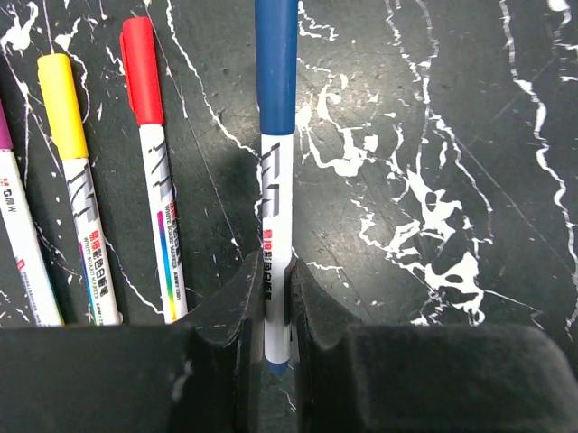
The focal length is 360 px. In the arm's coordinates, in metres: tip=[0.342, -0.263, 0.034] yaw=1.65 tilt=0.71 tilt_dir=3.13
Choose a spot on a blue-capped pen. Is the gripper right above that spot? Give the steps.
Blue-capped pen: at (275, 15)
Where the gripper would land: (278, 263)
Offset right in the picture: about -0.004 m
Offset up in the picture: about 0.081 m
Picture right, in the arm's axes = (cos(yaw), sin(yaw)) = (cos(1.65), sin(1.65)) = (-0.079, 0.997)
Picture up, in the arm's axes = (-sin(yaw), cos(yaw)) = (-0.997, -0.079)
Move = offset right * picture right + offset up * picture up = -0.004 * (-0.079, 0.997) + 0.081 * (-0.997, -0.079) = (-0.080, -0.010) m
Goal = tip + move = (0.342, -0.263) + (-0.080, -0.010) = (0.262, -0.273) m
Distance to move = sqrt((-0.080)^2 + (-0.010)^2) = 0.081 m
Lined up (within 0.02 m)? 0.081 >= 0.02, so no
